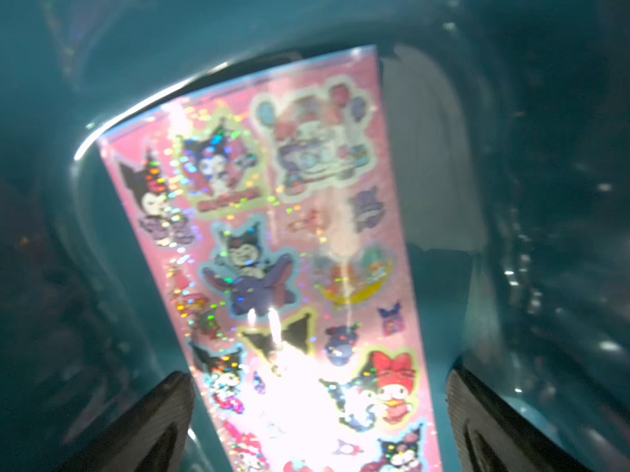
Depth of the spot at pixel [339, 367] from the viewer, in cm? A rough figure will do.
I'd say 9 centimetres.

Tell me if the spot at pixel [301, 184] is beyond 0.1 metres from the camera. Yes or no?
no

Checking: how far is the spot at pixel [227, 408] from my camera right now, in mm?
Maybe 102 millimetres.

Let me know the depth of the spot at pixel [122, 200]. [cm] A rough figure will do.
About 8 centimetres from the camera.

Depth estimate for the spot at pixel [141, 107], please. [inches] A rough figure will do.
3 inches, roughly.

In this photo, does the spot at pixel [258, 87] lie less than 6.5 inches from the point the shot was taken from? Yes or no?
yes

